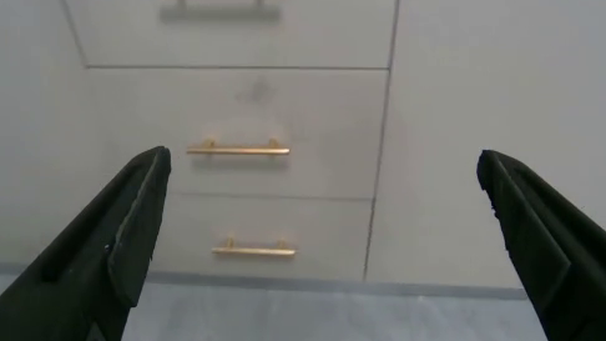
So how far away from us is point 341,305 in this picture?
Options: 83.1cm | 18.9cm | 31.0cm | 50.7cm
Answer:
83.1cm
How far back from the lens is point 136,61?
Options: 25.3cm | 53.8cm | 5.6cm | 11.9cm
Answer:
53.8cm
Which is the more distant of point 197,331 and point 92,5?
Options: point 92,5 | point 197,331
Answer:
point 197,331
What depth does the camera see point 456,186 at?
Options: 137.1cm | 64.6cm
Answer:
64.6cm
What's the distance to point 258,161 from the camera position?
Options: 28.2cm | 18.7cm | 42.6cm | 64.3cm
Answer:
64.3cm
What's the range from the camera to point 306,163?
Options: 63.6cm | 34.5cm
Answer:
63.6cm
